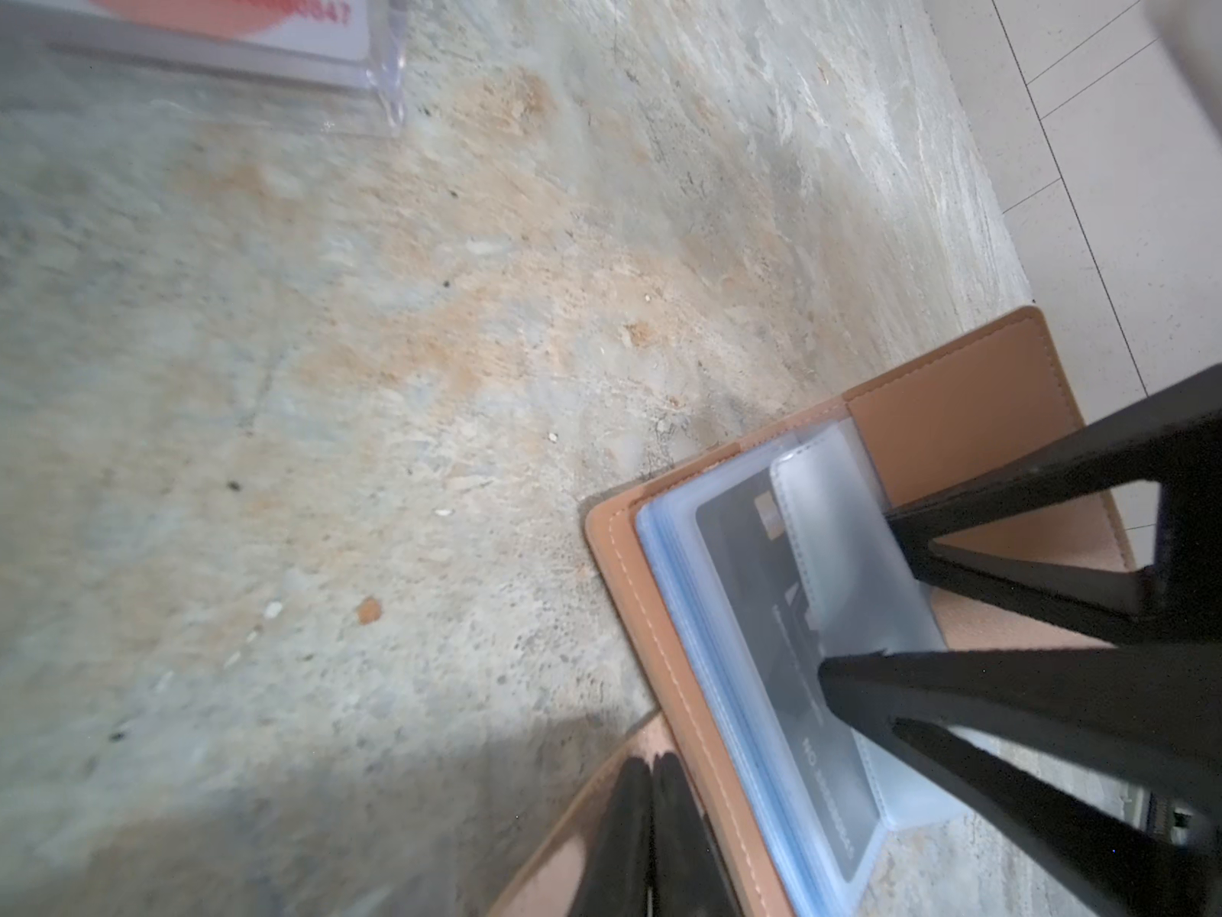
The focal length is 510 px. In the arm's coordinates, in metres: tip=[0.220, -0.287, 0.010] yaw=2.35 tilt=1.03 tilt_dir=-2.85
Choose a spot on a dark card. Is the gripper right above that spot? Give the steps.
Dark card: at (758, 580)
Where the gripper would land: (633, 768)
Error right in the picture ≈ 0.029 m
Error up in the picture ≈ 0.036 m
Picture right, in the arm's axes = (cos(yaw), sin(yaw)) = (cos(2.35), sin(2.35)) = (-0.703, 0.711)
Picture up, in the arm's axes = (-sin(yaw), cos(yaw)) = (-0.711, -0.703)
Move = error right · picture right + error up · picture up = 0.029 · (-0.703, 0.711) + 0.036 · (-0.711, -0.703) = (-0.046, -0.005) m
New position = tip + move = (0.220, -0.287) + (-0.046, -0.005) = (0.174, -0.292) m
Length of the move = √((-0.046)² + (-0.005)²) = 0.046 m
Lined up (within 0.02 m)? 0.046 ≥ 0.02, so no
